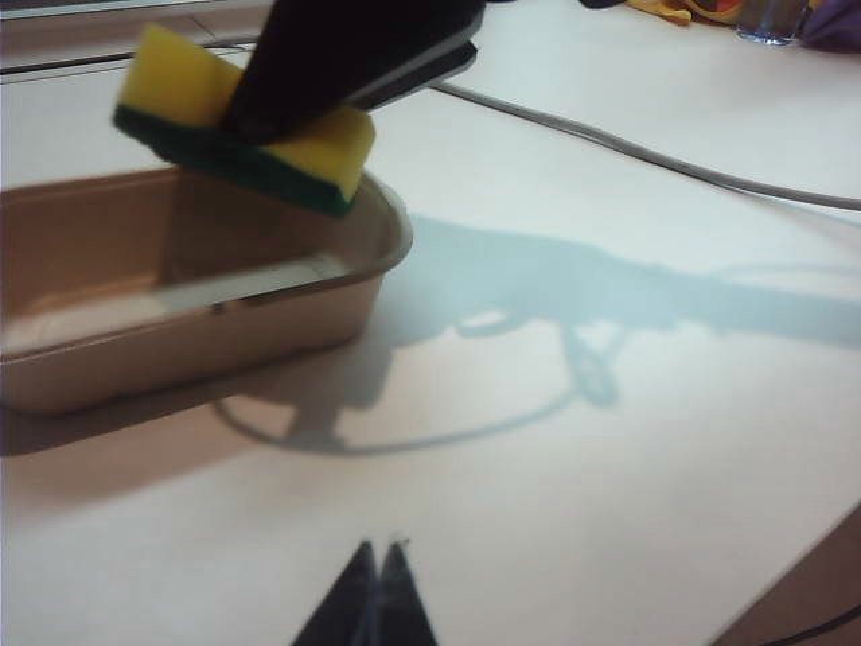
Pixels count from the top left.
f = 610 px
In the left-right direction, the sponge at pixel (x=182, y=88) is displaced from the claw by 64 millimetres left.
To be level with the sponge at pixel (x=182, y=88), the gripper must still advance 115 millimetres.
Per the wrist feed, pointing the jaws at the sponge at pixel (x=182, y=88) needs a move up.
